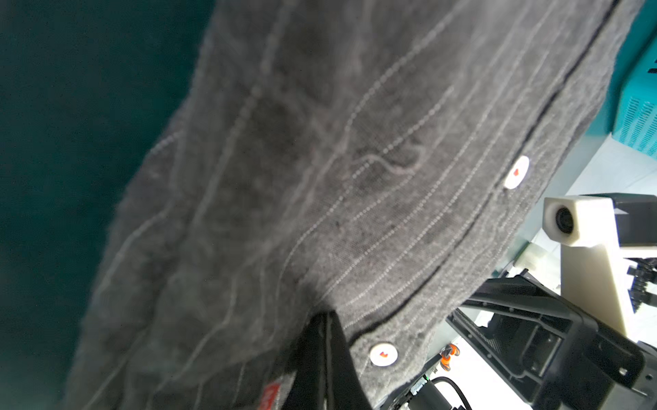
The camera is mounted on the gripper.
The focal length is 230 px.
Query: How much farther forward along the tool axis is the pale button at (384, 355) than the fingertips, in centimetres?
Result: 1.3
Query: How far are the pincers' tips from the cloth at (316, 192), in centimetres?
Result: 6.0
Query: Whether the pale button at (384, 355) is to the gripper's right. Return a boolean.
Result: True
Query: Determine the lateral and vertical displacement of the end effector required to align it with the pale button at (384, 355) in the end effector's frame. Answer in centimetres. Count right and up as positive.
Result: 3.2, -3.7
